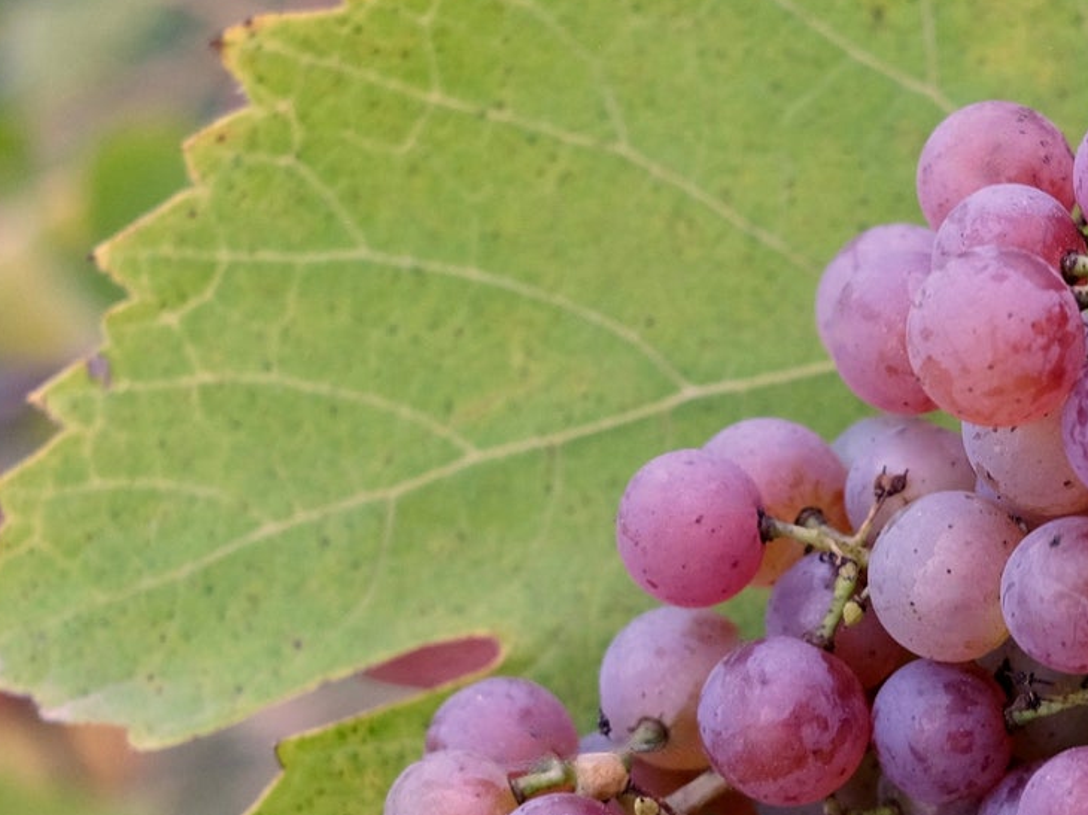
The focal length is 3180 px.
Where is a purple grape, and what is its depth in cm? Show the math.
Location: (875, 313)
Opposite edges: (875, 227), (875, 407)
Size in the image = 407 − 227 = 180 px
Real size ≈ 1.5 cm
Distance = focal length × real size ÷ size in the image = 3180 × 1.5 ÷ 180 = 26.5 cm
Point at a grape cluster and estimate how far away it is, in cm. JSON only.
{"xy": [1032, 608], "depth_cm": 25.1}
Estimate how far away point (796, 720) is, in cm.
25.5
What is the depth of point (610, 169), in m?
0.29
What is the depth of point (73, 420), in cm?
27.9
